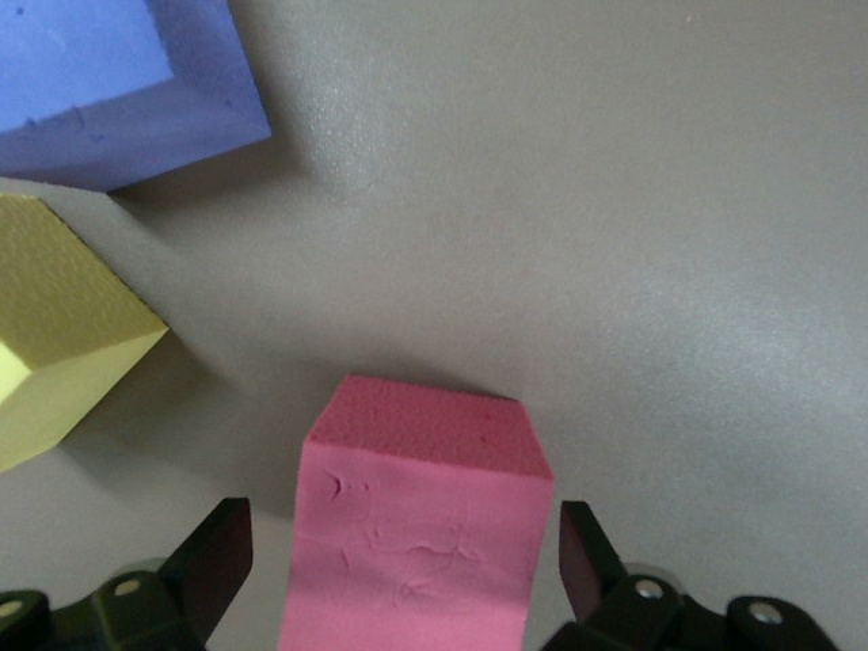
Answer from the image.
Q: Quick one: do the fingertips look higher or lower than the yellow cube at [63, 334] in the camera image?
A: lower
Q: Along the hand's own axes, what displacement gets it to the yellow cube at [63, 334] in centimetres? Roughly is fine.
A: left: 9, up: 6, back: 3
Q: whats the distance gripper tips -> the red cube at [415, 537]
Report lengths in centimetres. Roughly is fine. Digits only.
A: 5
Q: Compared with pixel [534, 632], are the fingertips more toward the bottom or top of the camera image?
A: top
